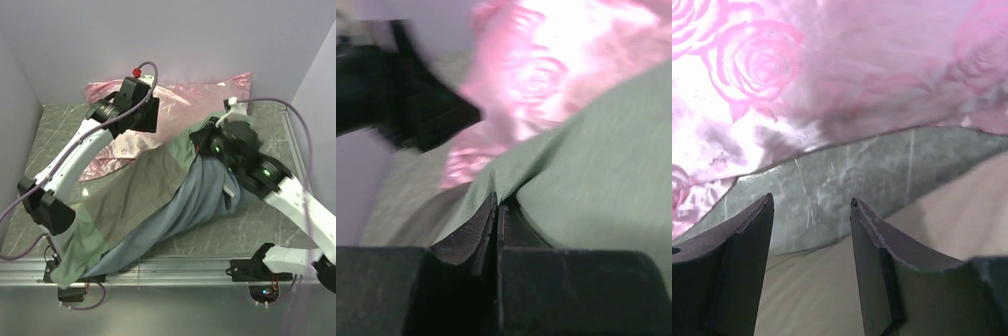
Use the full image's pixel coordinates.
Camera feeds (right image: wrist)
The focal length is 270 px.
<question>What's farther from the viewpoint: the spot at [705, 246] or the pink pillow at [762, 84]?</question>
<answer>pink pillow at [762, 84]</answer>
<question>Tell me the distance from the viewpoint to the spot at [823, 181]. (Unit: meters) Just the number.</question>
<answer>0.440</answer>
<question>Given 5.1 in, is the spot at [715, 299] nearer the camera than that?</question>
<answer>yes</answer>
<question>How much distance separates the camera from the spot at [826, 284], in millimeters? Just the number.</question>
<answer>431</answer>
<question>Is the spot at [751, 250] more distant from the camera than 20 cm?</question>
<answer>no</answer>
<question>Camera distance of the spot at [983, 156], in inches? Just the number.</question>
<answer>18.8</answer>
